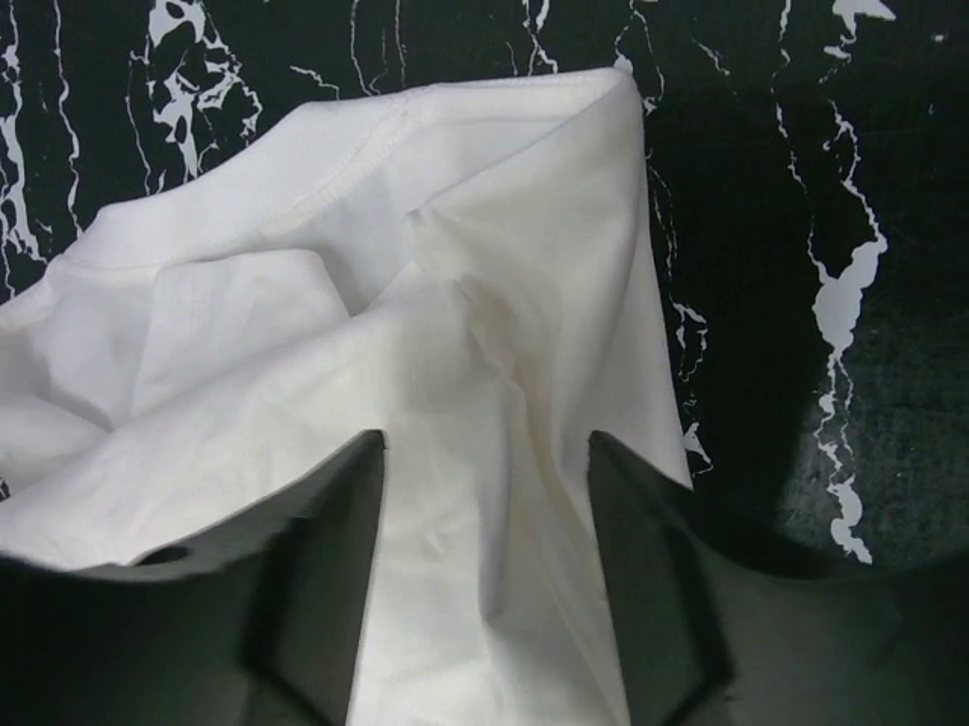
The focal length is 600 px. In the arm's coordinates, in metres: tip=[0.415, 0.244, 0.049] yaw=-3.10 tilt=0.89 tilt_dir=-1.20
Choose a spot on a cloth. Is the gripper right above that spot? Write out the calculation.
Cloth: at (418, 265)
Going straight down, the gripper lands at: (483, 446)
Gap right in the image: about -0.022 m
Gap up in the image: about 0.047 m
Image right, in the arm's axes = (cos(yaw), sin(yaw)) = (cos(-3.10), sin(-3.10)) = (-0.999, -0.042)
Image up, in the arm's axes = (-sin(yaw), cos(yaw)) = (0.042, -0.999)
Move = gap right * image right + gap up * image up = -0.022 * (-0.999, -0.042) + 0.047 * (0.042, -0.999) = (0.024, -0.046) m
Goal = tip + move = (0.415, 0.244) + (0.024, -0.046) = (0.439, 0.198) m
Distance to move = sqrt(0.024^2 + (-0.046)^2) = 0.052 m
Lined up (within 0.02 m)? 0.052 >= 0.02, so no
